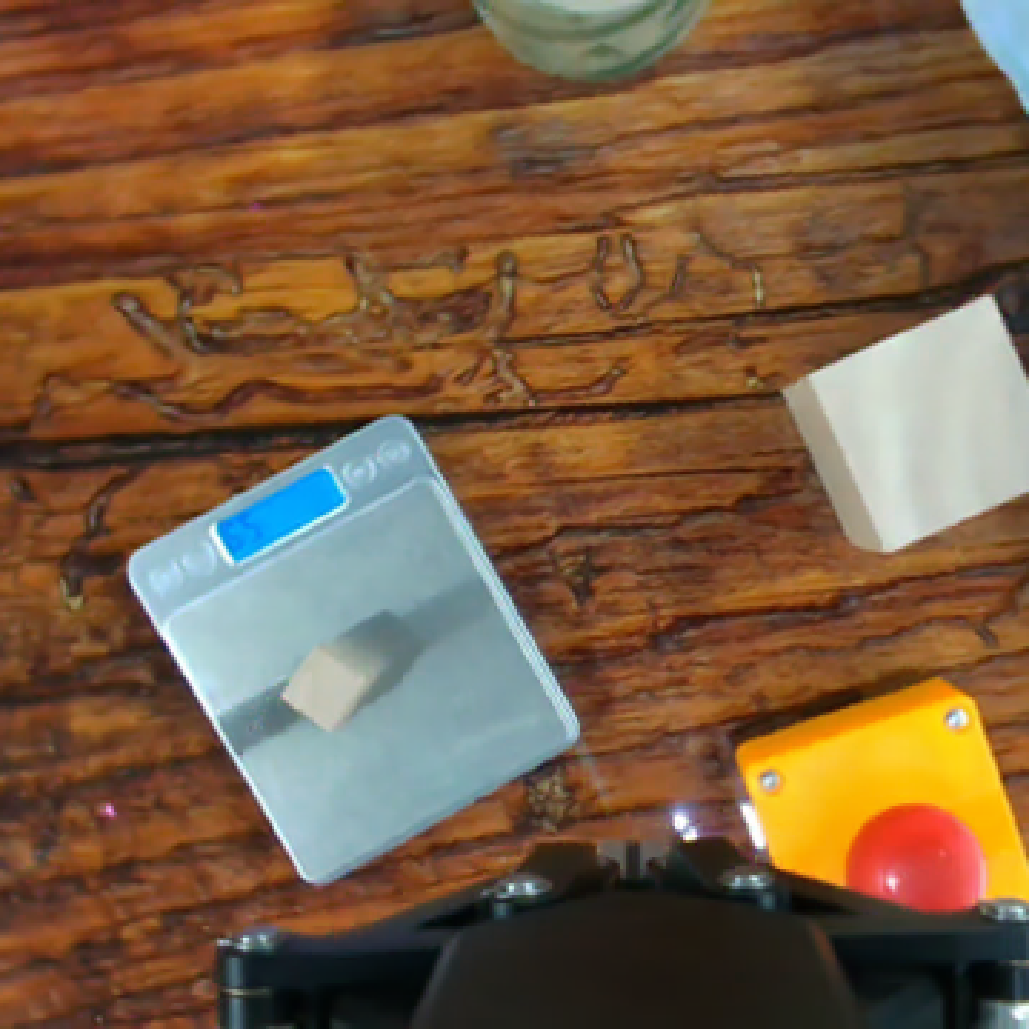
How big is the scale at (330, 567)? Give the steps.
Physical size ~ 12.1 cm
Opposite edges: (261, 484), (447, 815)
Size in pixels = sqrt((447 - 261)**2 + (815 - 484)**2) = 380 px
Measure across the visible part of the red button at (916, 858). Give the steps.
Physical size ~ 3.5 cm
Opposite edges: (850, 858), (984, 858)
Size in pixels = 984 - 850 = 134 px
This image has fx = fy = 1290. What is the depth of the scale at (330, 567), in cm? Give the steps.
Distance from the camera = focal length * physical size / size in pixels = 1290 * 12.1 / 380 = 41.1 cm
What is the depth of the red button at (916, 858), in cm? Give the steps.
Distance from the camera = focal length * physical size / size in pixels = 1290 * 3.5 / 134 = 33.7 cm
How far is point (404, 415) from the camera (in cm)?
41.7
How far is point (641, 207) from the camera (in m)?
0.418
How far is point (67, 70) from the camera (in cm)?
41.0
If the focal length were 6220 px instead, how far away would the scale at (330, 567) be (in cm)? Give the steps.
Distance from the camera = focal length * physical size / size in pixels = 6220 * 12.1 / 380 = 198.1 cm
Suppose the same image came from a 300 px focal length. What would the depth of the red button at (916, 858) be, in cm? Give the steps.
Distance from the camera = focal length * physical size / size in pixels = 300 * 3.5 / 134 = 7.8 cm
